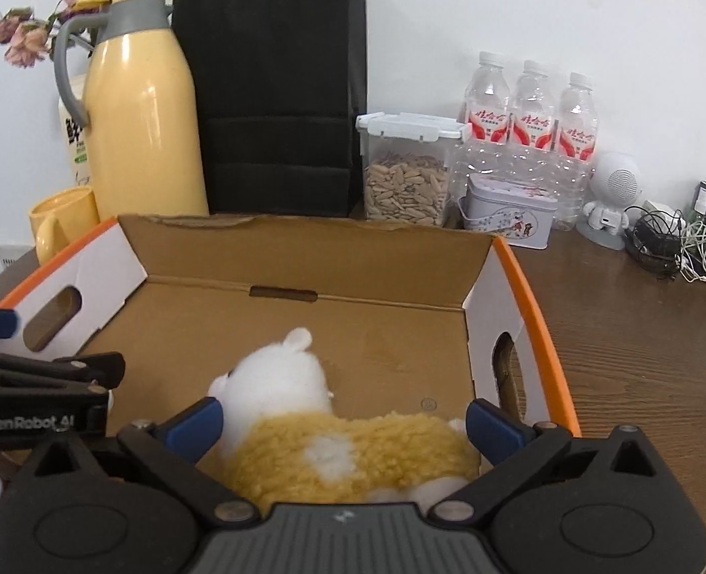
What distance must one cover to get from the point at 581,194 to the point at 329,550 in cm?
52.7

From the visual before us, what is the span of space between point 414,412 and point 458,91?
0.430 metres

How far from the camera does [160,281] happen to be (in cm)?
31.4

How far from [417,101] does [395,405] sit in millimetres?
419

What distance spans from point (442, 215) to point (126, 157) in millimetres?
350

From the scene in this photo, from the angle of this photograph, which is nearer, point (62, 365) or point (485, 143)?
point (62, 365)

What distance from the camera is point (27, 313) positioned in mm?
187

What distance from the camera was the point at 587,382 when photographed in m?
0.226

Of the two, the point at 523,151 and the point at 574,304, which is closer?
the point at 574,304

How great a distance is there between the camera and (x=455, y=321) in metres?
0.278

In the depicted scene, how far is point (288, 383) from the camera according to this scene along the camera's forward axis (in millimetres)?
157

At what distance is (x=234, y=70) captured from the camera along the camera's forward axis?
1.282 feet

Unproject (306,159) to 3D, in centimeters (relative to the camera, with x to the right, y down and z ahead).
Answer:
(-5.5, -15.2, 42.8)

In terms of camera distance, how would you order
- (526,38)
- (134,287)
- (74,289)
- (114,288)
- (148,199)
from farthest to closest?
1. (526,38)
2. (148,199)
3. (134,287)
4. (114,288)
5. (74,289)

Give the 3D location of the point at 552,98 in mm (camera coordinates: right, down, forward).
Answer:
(265, -255, 402)

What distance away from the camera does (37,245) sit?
0.943 ft

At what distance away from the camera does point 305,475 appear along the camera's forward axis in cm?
11.1

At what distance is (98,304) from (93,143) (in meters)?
0.188

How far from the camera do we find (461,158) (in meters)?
0.417

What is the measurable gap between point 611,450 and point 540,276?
0.322 meters

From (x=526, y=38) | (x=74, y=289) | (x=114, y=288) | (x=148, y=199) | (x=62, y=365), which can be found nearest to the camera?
(x=62, y=365)

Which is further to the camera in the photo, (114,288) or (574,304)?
(574,304)

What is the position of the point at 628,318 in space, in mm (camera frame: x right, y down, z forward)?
(271, 26, 295)
